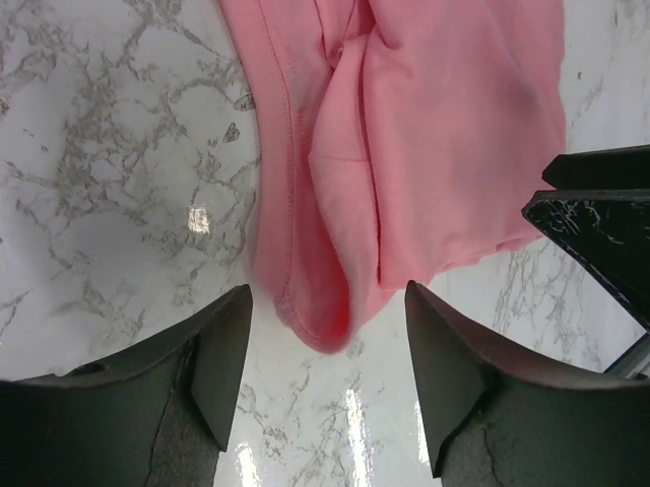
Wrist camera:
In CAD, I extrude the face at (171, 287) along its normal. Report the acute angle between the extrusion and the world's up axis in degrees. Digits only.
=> 0
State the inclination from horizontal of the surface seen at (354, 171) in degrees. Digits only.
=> 6
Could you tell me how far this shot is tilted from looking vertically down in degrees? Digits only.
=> 36
